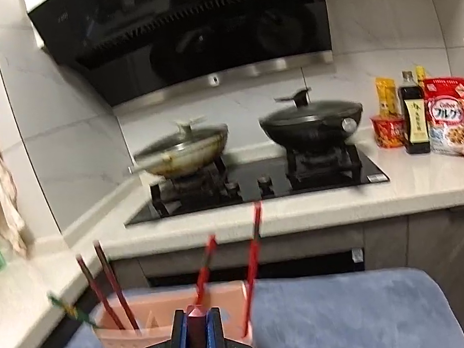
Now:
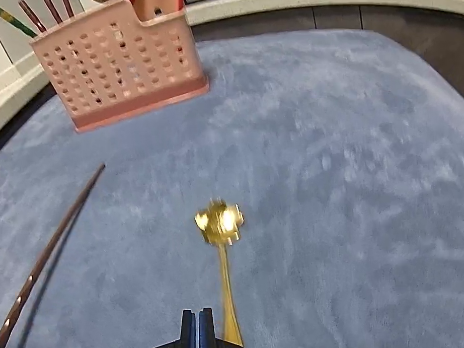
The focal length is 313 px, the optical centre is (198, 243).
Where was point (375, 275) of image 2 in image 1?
out of view
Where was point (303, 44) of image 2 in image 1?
[354, 311]
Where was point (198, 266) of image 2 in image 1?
out of view
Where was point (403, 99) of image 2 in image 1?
out of view
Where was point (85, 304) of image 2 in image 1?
out of view
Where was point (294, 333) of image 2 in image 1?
out of view
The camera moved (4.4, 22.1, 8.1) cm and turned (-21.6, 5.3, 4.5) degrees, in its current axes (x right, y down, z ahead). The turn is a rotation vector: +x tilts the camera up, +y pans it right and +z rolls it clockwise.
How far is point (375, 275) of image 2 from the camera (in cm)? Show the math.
In image 1: out of view, so can't triangulate
Estimated depth ≈ 14.8 cm
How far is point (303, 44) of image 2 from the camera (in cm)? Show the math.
In image 1: (354, 311)
Lens distortion: too large to triangulate
Estimated depth ≈ 38.9 cm
